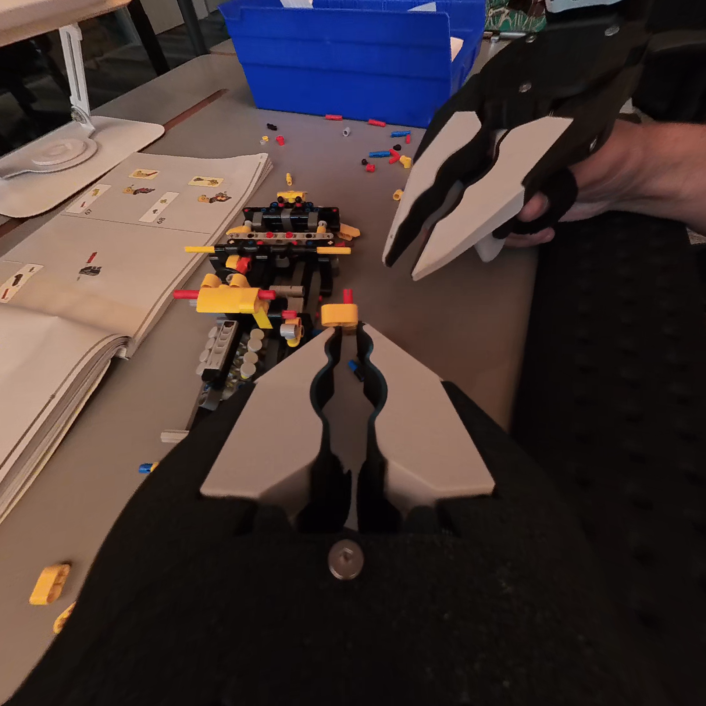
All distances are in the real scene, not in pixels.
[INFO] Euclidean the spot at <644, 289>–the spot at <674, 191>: 7.7 centimeters
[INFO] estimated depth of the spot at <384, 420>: 8.1 centimeters
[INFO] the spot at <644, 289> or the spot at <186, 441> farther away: the spot at <644, 289>
